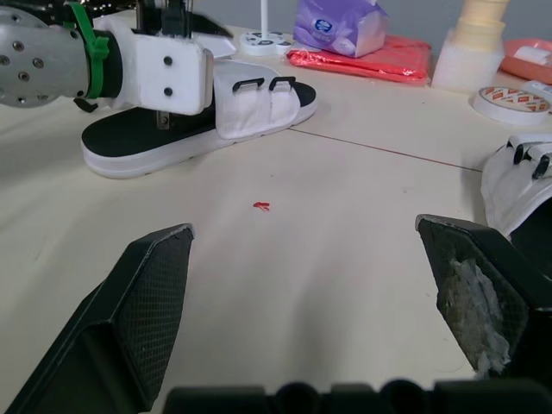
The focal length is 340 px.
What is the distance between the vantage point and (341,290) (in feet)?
0.688

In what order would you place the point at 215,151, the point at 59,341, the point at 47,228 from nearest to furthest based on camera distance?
the point at 59,341 < the point at 47,228 < the point at 215,151

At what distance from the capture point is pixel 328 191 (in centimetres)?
28.4

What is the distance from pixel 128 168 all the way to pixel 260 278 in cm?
15.5

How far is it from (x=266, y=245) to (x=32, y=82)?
0.606 feet

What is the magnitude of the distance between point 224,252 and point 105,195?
117mm

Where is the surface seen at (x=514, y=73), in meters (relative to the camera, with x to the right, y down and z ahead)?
(0.366, -0.209, 0.516)

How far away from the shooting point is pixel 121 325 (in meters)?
0.060

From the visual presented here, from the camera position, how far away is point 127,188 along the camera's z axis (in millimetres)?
277

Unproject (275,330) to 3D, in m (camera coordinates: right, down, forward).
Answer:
(-0.002, 0.068, 0.187)

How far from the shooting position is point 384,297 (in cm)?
20.5

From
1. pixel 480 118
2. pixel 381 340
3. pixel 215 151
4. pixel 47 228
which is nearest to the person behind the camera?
pixel 381 340

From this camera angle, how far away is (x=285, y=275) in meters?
0.217

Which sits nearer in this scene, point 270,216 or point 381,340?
point 381,340

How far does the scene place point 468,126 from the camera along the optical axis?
39.1 centimetres

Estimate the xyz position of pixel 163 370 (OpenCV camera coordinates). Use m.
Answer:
(-0.026, 0.037, 0.077)

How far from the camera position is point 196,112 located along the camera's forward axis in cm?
23.1

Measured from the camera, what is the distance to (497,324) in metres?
0.064

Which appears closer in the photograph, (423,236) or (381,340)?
(423,236)

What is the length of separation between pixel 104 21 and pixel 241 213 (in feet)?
0.547

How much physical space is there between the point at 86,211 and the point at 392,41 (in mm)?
557

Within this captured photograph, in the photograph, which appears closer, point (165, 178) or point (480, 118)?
point (165, 178)

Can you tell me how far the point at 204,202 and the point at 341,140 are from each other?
6.41 inches
